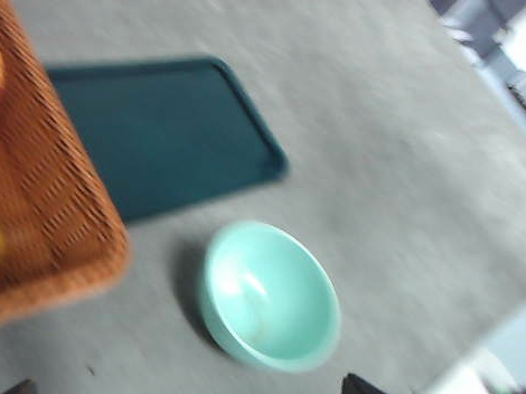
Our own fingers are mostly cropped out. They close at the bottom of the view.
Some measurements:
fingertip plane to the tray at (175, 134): 41 centimetres
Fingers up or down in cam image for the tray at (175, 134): Up
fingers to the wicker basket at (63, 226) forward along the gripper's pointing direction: 25 centimetres
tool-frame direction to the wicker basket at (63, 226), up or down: Down
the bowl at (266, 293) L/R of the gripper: Right
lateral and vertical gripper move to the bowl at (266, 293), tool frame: Right 7 centimetres, down 11 centimetres
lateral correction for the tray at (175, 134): Left
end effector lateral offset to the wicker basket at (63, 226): Left 10 centimetres
